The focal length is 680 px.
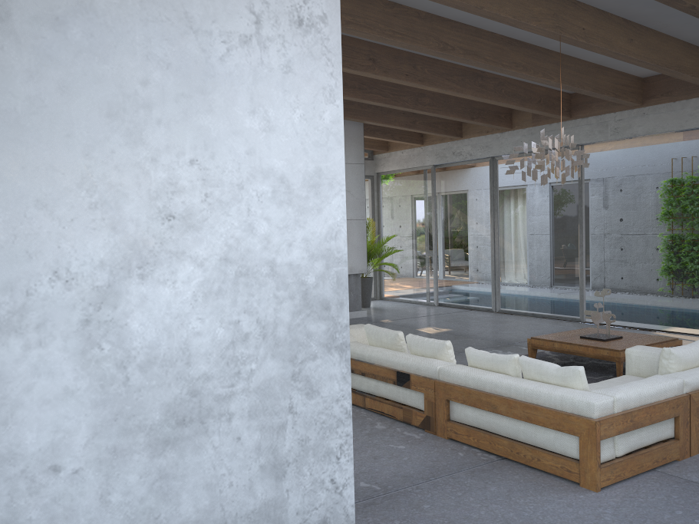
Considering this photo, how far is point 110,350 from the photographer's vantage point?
59.3 inches

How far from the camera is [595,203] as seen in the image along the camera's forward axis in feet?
49.6

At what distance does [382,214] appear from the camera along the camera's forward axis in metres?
14.6

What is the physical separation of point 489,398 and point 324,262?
3.13 metres

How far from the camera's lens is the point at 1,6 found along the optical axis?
4.48 ft

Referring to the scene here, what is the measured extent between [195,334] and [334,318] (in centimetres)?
40

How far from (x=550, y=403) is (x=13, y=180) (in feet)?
11.8

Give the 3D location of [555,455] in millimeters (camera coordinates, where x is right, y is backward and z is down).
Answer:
(1269, -4210, 1190)

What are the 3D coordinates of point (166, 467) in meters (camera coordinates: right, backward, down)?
(-0.43, -1.59, 0.48)

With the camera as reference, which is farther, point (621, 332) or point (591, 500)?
point (621, 332)

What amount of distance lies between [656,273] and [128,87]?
46.7 ft

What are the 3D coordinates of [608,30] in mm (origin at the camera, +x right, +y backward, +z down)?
(2676, -7088, -2393)

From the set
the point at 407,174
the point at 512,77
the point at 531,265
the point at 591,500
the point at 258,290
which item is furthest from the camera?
the point at 407,174

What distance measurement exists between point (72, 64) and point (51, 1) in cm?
13

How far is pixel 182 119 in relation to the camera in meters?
1.59

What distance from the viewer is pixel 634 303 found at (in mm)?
13373

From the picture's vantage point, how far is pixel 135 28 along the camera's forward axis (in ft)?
4.99

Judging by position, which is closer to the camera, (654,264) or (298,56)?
(298,56)

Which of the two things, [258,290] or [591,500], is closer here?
[258,290]

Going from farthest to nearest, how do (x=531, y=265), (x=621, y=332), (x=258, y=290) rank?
(x=531, y=265) → (x=621, y=332) → (x=258, y=290)

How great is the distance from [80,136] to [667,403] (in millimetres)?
4054

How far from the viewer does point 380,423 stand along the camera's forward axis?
5.47 meters

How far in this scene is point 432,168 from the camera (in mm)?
13187
